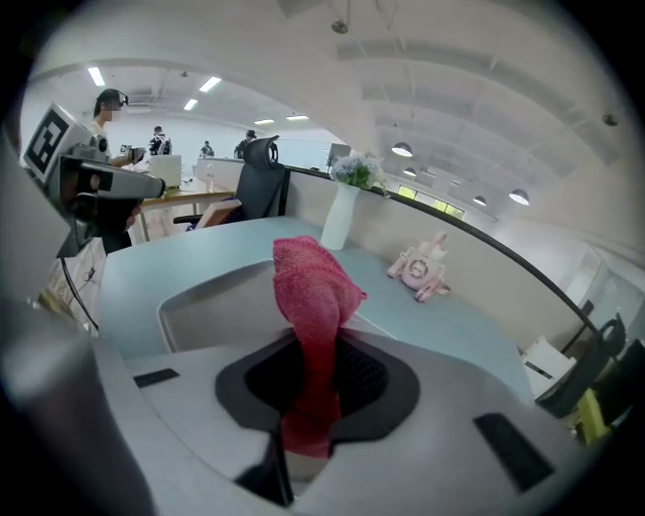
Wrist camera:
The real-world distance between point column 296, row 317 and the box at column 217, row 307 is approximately 14.8cm.
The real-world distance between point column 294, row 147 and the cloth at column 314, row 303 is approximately 610.6cm.
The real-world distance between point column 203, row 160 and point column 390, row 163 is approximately 563.3cm.
